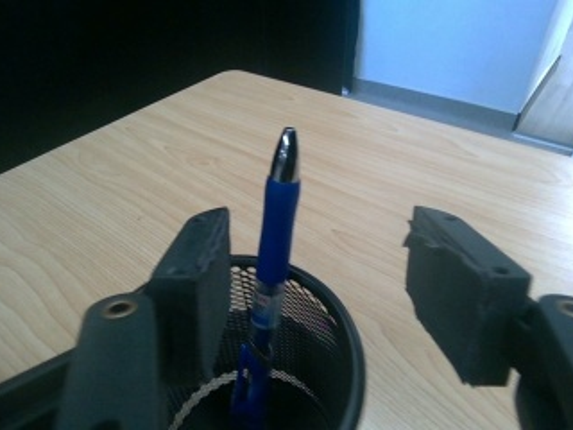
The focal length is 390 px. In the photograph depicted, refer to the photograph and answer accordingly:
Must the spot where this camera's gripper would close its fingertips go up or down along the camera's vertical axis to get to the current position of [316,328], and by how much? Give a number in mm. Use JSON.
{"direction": "down", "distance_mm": 37}

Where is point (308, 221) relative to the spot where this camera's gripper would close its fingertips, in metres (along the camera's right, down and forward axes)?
(0.009, -0.001, 0.204)

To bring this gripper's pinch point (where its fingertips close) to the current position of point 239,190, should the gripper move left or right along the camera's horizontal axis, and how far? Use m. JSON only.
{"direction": "left", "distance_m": 0.052}

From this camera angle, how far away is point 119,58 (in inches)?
45.41

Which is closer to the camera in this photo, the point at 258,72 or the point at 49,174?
the point at 49,174

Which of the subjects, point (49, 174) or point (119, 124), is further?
point (119, 124)

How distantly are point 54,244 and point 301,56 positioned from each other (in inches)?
54.13

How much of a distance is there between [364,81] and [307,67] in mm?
483

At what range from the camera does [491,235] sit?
0.292m

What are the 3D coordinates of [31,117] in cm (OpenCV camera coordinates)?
(-68.0, -26.1, 103.2)

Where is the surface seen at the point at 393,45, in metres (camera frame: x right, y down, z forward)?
(0.472, -0.750, 1.716)

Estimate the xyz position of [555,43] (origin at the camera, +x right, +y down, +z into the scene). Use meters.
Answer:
(1.193, -0.758, 1.704)

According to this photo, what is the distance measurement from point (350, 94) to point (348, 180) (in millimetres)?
1711

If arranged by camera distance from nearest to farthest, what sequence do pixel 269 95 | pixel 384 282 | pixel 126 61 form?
pixel 384 282 → pixel 269 95 → pixel 126 61

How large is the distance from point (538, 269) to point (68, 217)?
370mm

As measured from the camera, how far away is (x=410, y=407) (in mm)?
201

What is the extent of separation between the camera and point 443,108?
5.649ft

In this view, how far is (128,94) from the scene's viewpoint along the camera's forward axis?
1.216m

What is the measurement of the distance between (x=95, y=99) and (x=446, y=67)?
1357mm

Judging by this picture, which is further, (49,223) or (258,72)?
(258,72)

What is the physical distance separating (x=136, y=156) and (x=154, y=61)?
97.8 cm

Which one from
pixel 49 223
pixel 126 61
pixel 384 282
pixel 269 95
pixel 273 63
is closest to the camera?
pixel 384 282

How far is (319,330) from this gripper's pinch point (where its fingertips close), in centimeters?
4.9

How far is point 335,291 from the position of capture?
0.260 m

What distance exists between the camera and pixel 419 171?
1.179 feet

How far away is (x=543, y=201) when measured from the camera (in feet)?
1.042

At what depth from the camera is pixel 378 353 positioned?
0.224m
